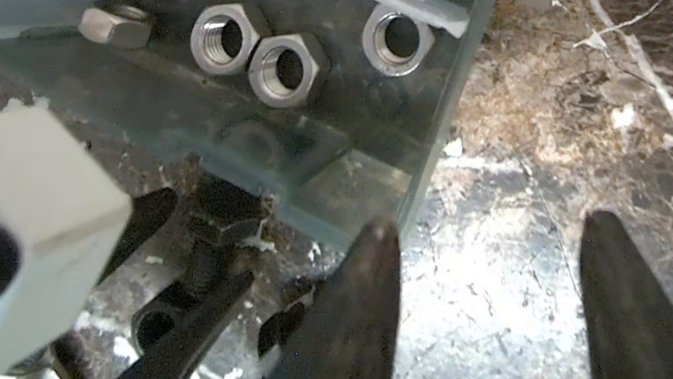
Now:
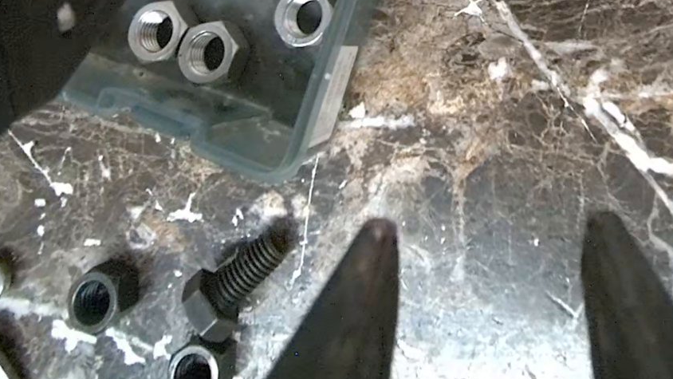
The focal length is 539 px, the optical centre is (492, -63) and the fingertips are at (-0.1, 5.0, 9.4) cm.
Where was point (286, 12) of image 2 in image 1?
[376, 34]
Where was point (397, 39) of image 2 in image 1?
[502, 68]
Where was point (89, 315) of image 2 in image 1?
[150, 335]
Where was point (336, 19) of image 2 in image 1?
[445, 56]
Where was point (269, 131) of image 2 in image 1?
[351, 162]
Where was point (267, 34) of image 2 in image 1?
[349, 49]
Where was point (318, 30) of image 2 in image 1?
[415, 58]
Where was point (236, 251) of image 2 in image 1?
[313, 289]
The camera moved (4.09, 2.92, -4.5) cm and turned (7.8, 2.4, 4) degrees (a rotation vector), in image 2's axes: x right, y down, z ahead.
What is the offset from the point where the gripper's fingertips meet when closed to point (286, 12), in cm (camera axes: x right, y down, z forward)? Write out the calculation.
In image 1: (376, 34)
Lens distortion: small
Without the rotation = (376, 34) rotated by (-7.8, -2.4, -4) degrees = (358, 123)
Shift in y = 123 - 12 = 111 px
Pixels from centre = 123 - (-63) = 186 px
Depth = (focal length * move down - pixels from centre * move ahead) / shift = (539 * 2.92 - 186 * (-4.5)) / 111 = (1573.88 - (-837)) / 111 = 2410.88 / 111 = 21.7 cm
Right of the camera: about -8.3 cm
Down from the camera: about 2.8 cm
Offset = (right, down, depth) - fingertips = (-8.3, 2.8, 21.7) - (-0.1, 5.0, 9.4) = (-8.2, -2.2, 12.3) cm
Would closing now pinch that exact spot? no
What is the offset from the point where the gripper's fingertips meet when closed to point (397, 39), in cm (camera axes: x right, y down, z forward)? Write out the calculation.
In image 1: (502, 68)
Lens distortion: small
Without the rotation = (502, 68) rotated by (-7.8, -2.4, -4) degrees = (491, 149)
Shift in y = 149 - 39 = 110 px
Pixels from centre = 149 - (-63) = 212 px
Depth = (focal length * move down - pixels from centre * move ahead) / shift = (539 * 2.92 - 212 * (-4.5)) / 110 = (1573.88 - (-954)) / 110 = 2527.88 / 110 = 23.0 cm
Right of the camera: about -4.1 cm
Down from the camera: about 4.0 cm
Offset = (right, down, depth) - fingertips = (-4.1, 4.0, 23.0) - (-0.1, 5.0, 9.4) = (-4.0, -1.0, 13.6) cm
Would closing now pinch that exact spot? no
